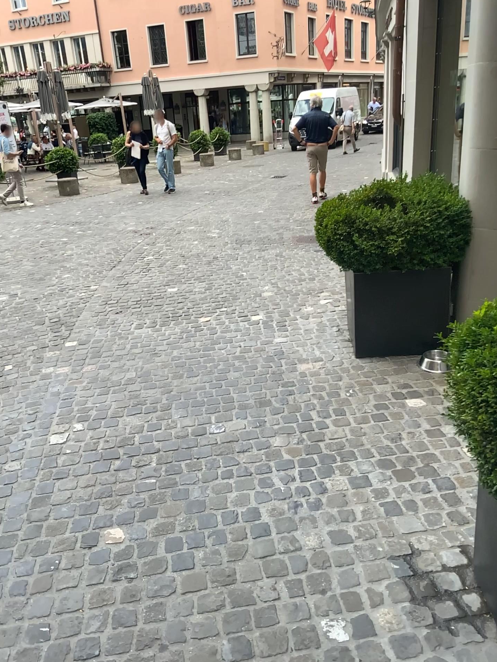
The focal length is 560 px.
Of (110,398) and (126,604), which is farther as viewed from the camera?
(110,398)

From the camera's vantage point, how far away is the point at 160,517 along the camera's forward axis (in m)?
2.39

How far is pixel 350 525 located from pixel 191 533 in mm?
644

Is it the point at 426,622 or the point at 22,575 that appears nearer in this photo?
the point at 426,622

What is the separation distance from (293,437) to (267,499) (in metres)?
0.51

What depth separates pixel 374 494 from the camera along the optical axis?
2.41 meters

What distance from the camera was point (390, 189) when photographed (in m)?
3.57

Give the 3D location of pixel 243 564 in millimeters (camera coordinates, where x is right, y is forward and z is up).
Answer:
(-17, 2093, -875)

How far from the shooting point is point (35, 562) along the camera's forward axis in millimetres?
2218

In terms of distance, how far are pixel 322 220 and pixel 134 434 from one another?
5.76 feet

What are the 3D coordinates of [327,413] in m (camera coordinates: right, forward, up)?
(0.44, 3.09, -0.46)

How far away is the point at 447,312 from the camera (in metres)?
3.58

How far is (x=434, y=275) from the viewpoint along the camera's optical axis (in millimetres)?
3512

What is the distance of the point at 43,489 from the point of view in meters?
2.67

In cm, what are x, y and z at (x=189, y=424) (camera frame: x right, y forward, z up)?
(-33, 311, -52)

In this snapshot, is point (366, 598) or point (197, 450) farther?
point (197, 450)

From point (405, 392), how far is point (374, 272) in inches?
31.4

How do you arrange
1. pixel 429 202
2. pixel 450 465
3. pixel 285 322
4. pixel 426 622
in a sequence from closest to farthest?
pixel 426 622 → pixel 450 465 → pixel 429 202 → pixel 285 322

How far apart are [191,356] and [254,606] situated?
2.27 metres

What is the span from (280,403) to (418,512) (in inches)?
45.0

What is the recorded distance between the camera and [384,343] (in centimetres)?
368

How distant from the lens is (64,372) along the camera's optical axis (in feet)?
13.1

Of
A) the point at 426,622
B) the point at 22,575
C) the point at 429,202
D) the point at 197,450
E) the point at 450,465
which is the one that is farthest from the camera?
the point at 429,202
